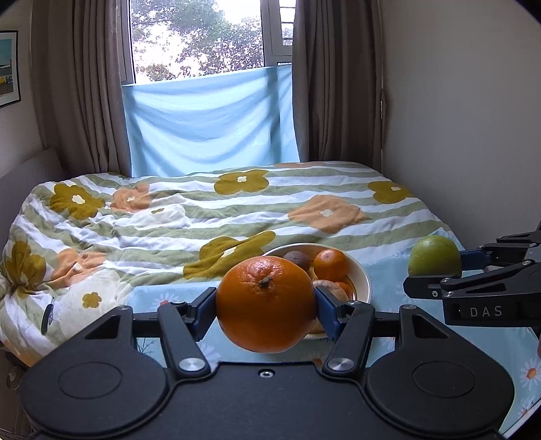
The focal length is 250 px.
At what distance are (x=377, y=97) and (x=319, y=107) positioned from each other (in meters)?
0.364

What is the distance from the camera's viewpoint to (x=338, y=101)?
1304mm

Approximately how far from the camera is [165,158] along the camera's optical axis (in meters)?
1.512

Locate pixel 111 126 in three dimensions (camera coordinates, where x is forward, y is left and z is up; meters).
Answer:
(1.225, 0.948, 0.666)

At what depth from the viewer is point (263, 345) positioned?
0.390 ft

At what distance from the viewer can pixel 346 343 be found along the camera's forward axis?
0.236 feet

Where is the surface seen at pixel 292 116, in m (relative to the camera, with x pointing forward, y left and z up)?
(1.408, -0.161, 0.720)

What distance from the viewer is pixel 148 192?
1.146 m

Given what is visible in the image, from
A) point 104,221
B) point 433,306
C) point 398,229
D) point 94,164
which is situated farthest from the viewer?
point 94,164

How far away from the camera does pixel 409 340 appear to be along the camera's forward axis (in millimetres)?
68

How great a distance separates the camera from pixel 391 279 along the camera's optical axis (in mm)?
406

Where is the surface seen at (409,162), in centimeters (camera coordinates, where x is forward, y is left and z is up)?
(115.8, -76.9, 38.8)

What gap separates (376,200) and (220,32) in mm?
1331

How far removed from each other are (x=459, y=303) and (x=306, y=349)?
241 millimetres

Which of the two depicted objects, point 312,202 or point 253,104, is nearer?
point 312,202

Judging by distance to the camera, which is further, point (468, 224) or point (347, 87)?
point (347, 87)

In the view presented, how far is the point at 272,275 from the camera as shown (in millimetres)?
124

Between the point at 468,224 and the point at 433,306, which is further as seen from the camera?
the point at 468,224

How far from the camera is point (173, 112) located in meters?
1.363

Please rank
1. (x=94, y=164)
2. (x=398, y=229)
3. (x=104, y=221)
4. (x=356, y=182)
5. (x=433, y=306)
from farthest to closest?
(x=94, y=164) > (x=356, y=182) > (x=104, y=221) > (x=398, y=229) > (x=433, y=306)

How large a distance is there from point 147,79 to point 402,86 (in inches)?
59.25

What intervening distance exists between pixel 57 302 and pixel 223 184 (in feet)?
2.852

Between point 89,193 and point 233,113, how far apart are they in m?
0.968
